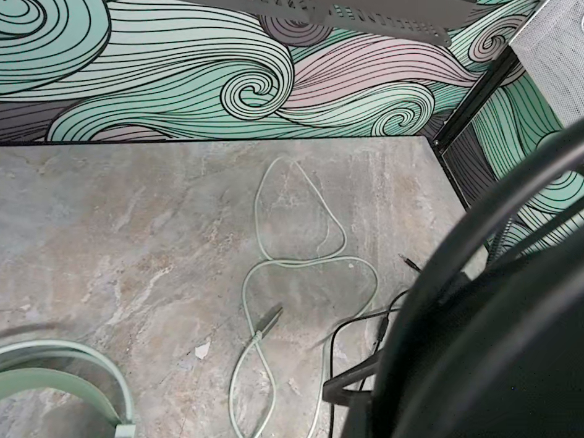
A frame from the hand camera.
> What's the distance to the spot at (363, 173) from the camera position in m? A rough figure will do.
0.80 m
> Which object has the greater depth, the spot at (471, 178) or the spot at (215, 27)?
the spot at (471, 178)
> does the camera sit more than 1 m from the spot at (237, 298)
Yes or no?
no
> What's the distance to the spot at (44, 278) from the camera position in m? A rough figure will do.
0.56 m
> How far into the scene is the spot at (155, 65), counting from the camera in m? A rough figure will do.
0.61 m
